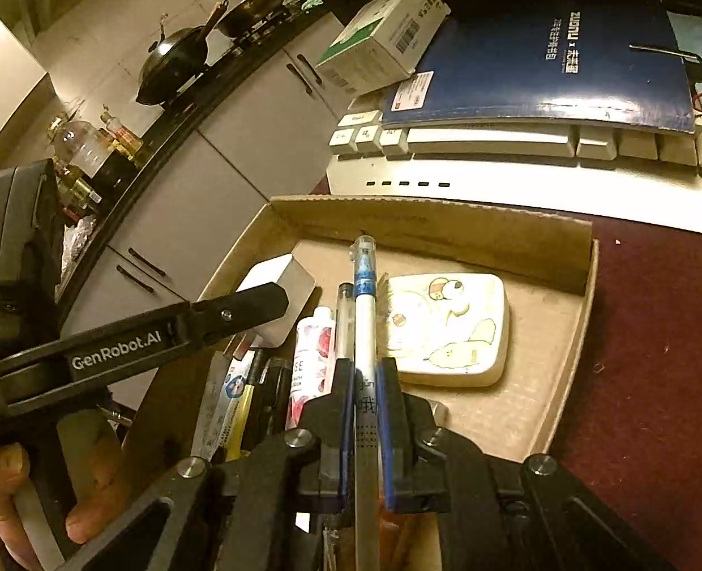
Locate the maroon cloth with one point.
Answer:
(667, 376)

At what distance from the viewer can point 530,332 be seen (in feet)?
0.421

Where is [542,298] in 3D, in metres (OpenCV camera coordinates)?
(0.081, 0.006, 0.133)

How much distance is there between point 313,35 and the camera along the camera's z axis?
36.51 inches

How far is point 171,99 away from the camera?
0.981m

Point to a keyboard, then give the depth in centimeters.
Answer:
(491, 144), 17.0 centimeters

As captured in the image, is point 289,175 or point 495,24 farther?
point 289,175

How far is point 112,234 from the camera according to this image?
0.726 metres

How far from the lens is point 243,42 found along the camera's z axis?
0.958 metres

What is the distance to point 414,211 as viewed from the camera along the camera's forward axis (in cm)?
15.5

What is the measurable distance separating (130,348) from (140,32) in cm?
151.9

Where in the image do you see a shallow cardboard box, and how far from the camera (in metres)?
(570, 259), 0.113 metres

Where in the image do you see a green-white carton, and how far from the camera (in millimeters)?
(384, 38), 185 millimeters

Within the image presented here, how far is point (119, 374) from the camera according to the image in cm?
9.2

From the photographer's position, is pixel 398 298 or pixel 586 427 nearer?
pixel 586 427

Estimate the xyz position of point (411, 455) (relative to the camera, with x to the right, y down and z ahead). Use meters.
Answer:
(0.014, 0.041, 0.075)

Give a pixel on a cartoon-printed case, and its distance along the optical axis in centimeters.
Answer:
[446,329], 13.1 centimeters

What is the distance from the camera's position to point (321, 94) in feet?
3.357

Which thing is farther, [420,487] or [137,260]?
[137,260]

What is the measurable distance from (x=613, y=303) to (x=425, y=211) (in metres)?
0.093

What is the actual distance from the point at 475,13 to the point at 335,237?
8.18 inches

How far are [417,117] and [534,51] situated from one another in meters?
0.087

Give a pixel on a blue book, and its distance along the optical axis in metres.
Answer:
(548, 65), 0.140 metres
